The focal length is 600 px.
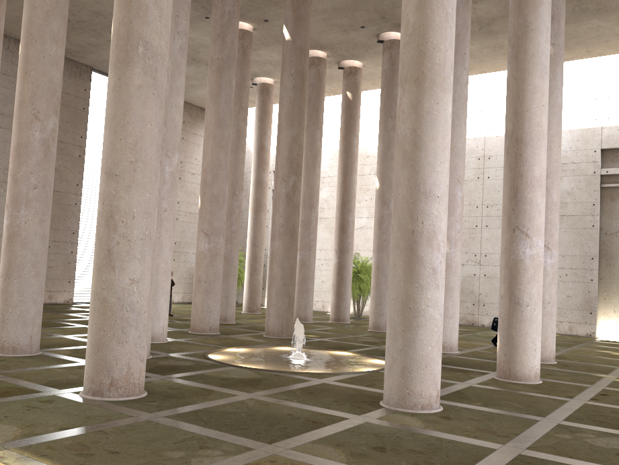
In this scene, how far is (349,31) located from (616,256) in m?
13.2

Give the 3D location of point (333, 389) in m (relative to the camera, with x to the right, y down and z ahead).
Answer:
(0.37, 2.48, 9.36)

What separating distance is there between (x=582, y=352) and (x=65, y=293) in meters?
20.3

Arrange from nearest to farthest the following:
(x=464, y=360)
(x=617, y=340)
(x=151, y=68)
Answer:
1. (x=151, y=68)
2. (x=464, y=360)
3. (x=617, y=340)

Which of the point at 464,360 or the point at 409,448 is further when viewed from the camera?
the point at 464,360

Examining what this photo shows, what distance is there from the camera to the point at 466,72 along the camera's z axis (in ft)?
52.0

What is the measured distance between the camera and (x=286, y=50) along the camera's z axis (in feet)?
56.7

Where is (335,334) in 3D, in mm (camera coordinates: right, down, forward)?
(803, 3185, 18666)

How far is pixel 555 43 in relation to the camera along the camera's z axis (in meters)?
14.7

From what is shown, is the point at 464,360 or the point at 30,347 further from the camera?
the point at 464,360

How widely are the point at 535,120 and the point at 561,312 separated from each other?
14.4 m

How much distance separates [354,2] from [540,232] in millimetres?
11018

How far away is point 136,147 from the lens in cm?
811

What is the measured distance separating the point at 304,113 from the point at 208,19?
6377 millimetres

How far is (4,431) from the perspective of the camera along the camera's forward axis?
6.14 m

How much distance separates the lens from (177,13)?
1459 cm

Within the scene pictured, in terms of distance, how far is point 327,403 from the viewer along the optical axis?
8.33m

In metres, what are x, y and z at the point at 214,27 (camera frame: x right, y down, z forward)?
(-2.73, -5.91, 17.27)

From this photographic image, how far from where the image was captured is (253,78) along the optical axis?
26975mm

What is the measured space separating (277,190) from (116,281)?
9.38 meters

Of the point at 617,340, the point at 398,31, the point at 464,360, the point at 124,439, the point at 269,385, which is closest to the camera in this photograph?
the point at 124,439

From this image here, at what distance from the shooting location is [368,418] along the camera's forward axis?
24.8ft

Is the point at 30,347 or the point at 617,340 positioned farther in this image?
the point at 617,340
